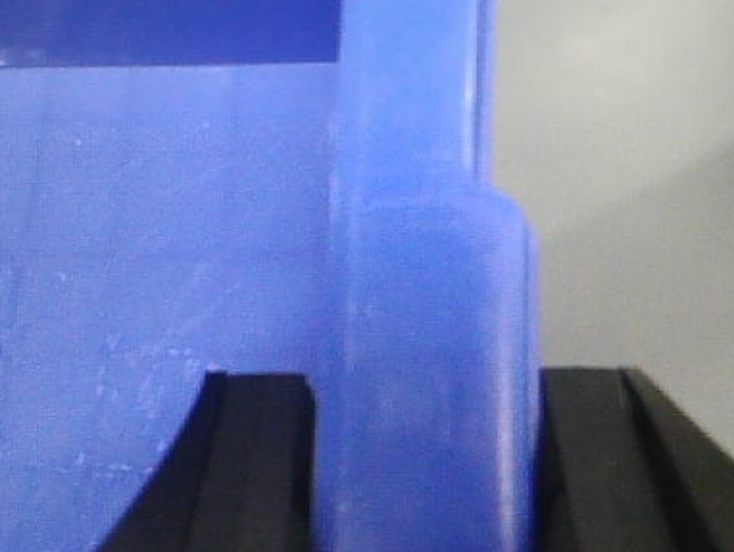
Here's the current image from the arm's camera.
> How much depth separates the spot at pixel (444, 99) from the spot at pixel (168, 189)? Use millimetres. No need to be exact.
172 mm.
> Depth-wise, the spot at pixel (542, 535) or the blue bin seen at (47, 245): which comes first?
The spot at pixel (542, 535).
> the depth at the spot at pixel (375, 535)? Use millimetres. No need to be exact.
99 mm.
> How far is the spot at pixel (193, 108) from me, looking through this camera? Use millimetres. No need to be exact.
299 mm.
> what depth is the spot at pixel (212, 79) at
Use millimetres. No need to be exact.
294 mm.
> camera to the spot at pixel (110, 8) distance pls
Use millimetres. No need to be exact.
286 mm.
